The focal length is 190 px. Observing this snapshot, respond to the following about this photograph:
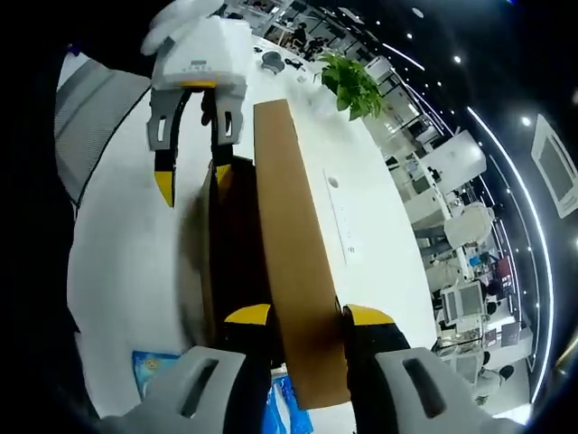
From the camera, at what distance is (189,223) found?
26.4cm

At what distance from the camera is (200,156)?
323 millimetres

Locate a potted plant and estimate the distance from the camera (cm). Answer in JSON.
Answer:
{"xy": [347, 80], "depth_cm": 60.0}

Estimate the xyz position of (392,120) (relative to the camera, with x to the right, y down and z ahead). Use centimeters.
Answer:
(313.9, -352.3, 550.4)

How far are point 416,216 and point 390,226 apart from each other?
2584 mm

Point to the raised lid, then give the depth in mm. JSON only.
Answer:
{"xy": [294, 236], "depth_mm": 123}

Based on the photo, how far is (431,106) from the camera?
4423 millimetres

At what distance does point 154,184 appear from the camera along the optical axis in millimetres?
245

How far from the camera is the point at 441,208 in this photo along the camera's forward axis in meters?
2.432

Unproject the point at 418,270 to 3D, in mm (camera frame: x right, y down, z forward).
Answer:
(525, 227, 732)

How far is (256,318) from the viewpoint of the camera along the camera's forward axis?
8.4cm

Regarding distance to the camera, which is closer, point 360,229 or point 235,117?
point 235,117

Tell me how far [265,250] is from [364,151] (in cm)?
93.3

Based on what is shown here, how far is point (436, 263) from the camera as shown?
8.002 feet

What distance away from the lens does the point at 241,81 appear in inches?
5.30

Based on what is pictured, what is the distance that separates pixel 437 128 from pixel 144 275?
7.113 m

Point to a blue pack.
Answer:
(153, 367)

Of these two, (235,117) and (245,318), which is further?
(235,117)

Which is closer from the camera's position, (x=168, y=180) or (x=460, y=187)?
(x=168, y=180)

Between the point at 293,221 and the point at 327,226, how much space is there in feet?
1.128
